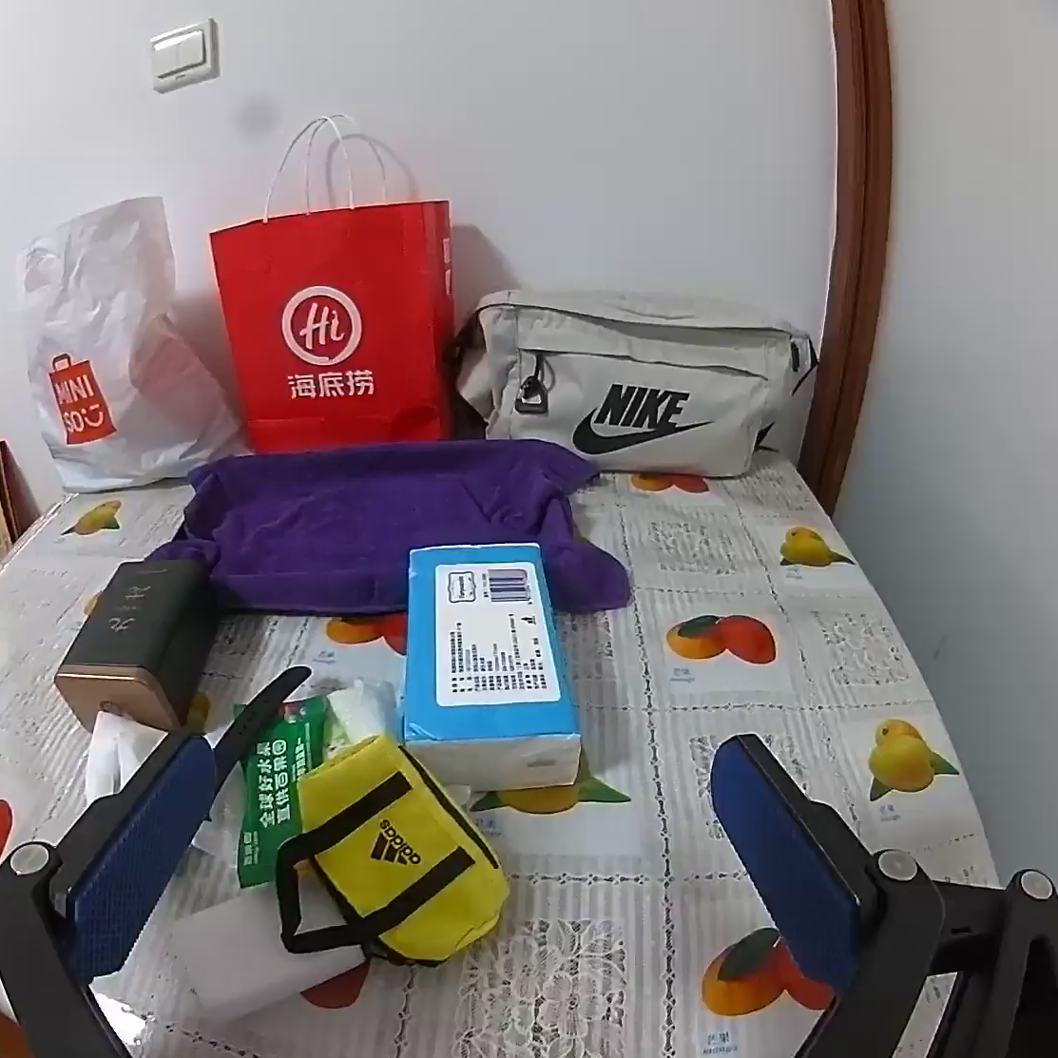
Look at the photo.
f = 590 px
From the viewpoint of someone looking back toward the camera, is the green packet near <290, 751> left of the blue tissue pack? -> no
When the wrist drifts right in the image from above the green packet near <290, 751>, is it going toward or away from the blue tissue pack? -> toward
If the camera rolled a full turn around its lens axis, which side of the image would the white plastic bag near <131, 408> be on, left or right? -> left
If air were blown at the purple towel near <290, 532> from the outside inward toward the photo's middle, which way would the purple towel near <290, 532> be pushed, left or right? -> right
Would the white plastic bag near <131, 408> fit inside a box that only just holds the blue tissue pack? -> no
